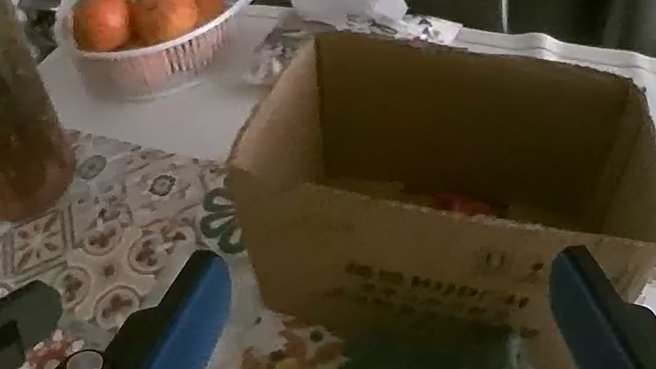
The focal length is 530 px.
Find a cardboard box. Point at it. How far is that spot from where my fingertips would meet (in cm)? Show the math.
Where the fingertips would meet: at (391, 260), depth ≈ 12.9 cm
Cardboard box: at (552, 141), depth ≈ 37.3 cm
Forward = object depth - fingertip depth = 37.3 - 12.9 = 24.4 cm
Right of the fingertips ≈ 12.0 cm
Down from the fingertips ≈ -1.7 cm
Total distance = √(forward² + right² + down²) = √(24.4² + 12.0² + (-1.7)²) = 27.2 cm
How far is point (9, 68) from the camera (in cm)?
36.7
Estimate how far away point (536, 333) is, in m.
0.289
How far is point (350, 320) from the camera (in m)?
0.332
